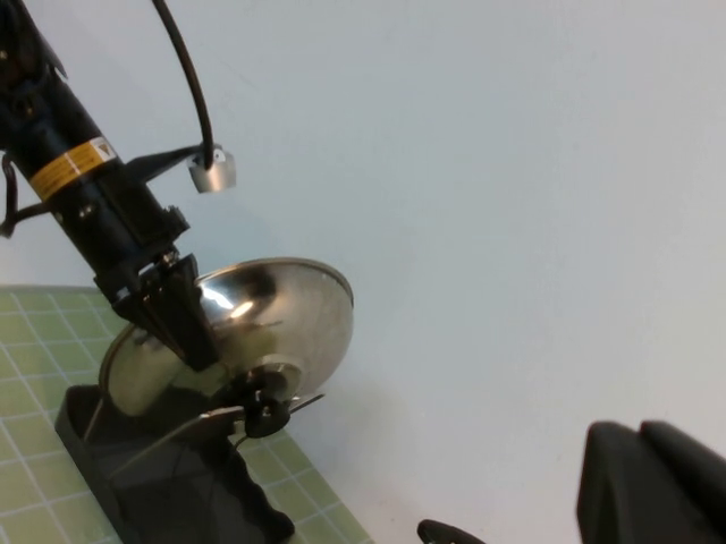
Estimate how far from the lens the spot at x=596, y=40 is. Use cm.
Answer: 56.0 cm or so.
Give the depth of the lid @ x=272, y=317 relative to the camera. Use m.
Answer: Its depth is about 0.497 m.
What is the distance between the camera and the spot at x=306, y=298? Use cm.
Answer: About 51.0 cm.
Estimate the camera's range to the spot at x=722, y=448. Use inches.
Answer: About 20.5 in from the camera.
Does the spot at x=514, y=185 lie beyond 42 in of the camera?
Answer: no
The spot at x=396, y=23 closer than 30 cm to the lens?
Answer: no
